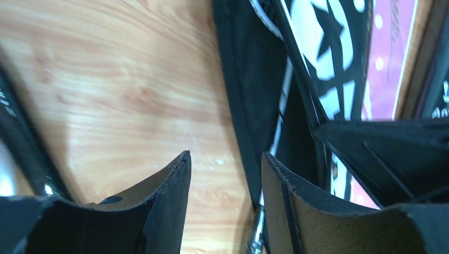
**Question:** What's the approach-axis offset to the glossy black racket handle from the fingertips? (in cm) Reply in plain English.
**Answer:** I'd say 3.7 centimeters.

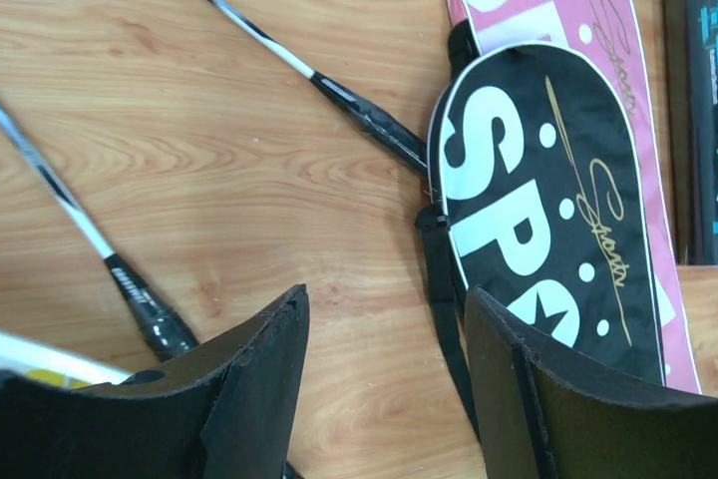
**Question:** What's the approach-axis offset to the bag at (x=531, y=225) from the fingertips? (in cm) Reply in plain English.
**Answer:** I'd say 17.8 centimeters.

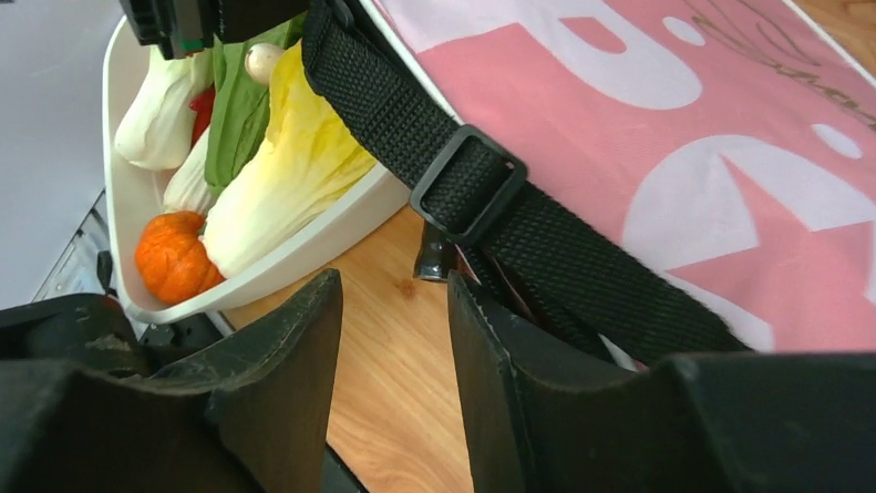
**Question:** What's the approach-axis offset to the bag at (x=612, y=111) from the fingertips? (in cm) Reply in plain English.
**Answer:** I'd say 2.9 centimeters.

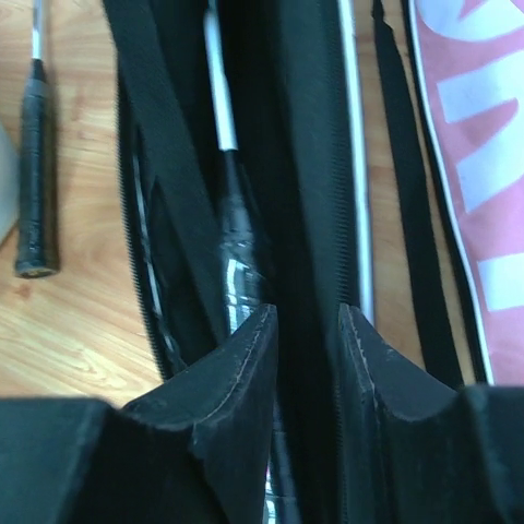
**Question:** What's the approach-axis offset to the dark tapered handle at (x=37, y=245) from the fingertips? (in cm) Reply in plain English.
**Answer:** I'd say 15.9 centimeters.

